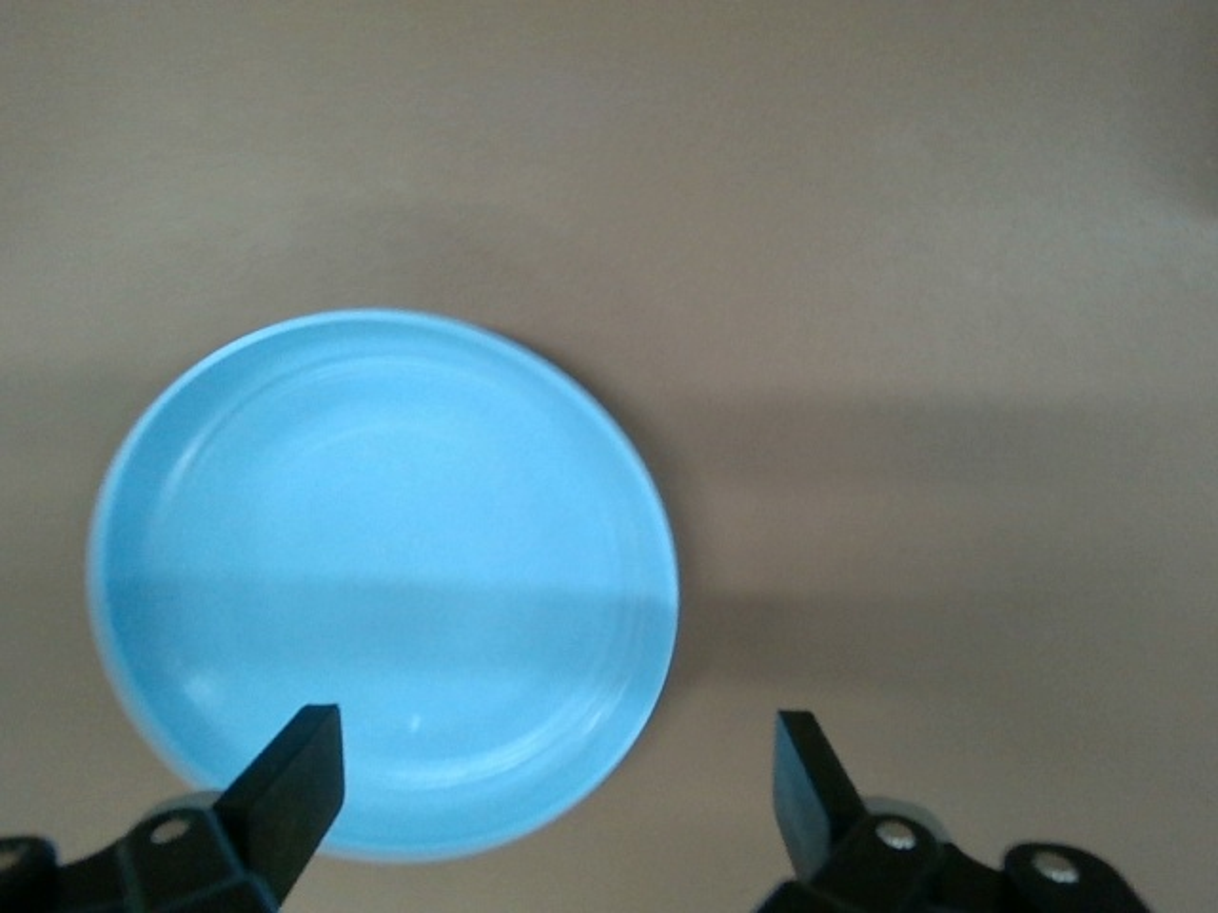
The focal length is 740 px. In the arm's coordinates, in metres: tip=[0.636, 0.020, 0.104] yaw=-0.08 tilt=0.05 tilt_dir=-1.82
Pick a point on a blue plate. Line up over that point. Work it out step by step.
Blue plate: pixel (373, 512)
Spot straight below the gripper: (583, 578)
Gap right in the picture ≈ -0.074 m
Gap up in the picture ≈ 0.024 m
Picture right, in the arm's axes = (cos(yaw), sin(yaw)) = (cos(-0.08), sin(-0.08)) = (0.997, -0.080)
Picture up, in the arm's axes = (-sin(yaw), cos(yaw)) = (0.080, 0.997)
Move = gap right * picture right + gap up * picture up = -0.074 * (0.997, -0.080) + 0.024 * (0.080, 0.997) = (-0.072, 0.030) m
Goal = tip + move = (0.636, 0.020) + (-0.072, 0.030) = (0.564, 0.050) m
Distance to move = sqrt((-0.072)^2 + 0.030^2) = 0.078 m
Lined up already (within 0.02 m)? 0.078 >= 0.02, so no
